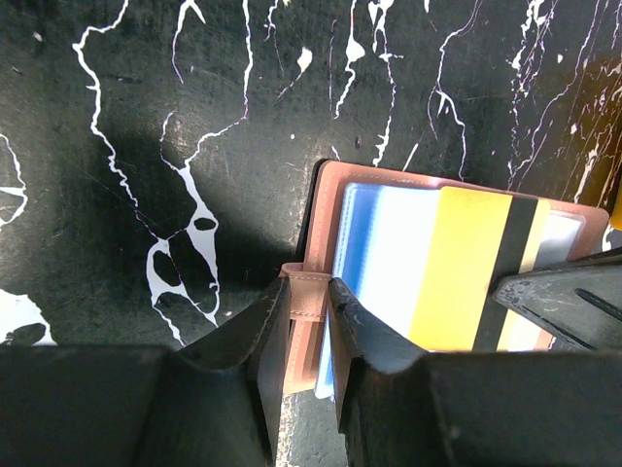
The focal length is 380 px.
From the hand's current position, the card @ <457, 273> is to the right.
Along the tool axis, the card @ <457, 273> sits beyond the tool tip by 2.4cm.
